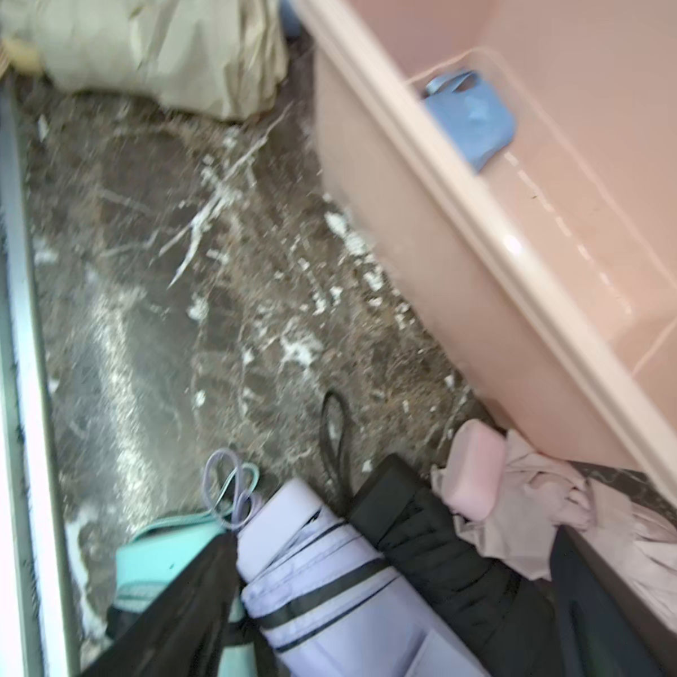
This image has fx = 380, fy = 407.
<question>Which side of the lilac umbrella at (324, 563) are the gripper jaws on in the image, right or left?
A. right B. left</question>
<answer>A. right</answer>
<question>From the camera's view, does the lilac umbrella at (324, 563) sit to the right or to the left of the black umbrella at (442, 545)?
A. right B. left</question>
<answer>B. left</answer>
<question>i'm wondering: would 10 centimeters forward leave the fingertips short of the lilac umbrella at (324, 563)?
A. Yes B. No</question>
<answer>B. No</answer>
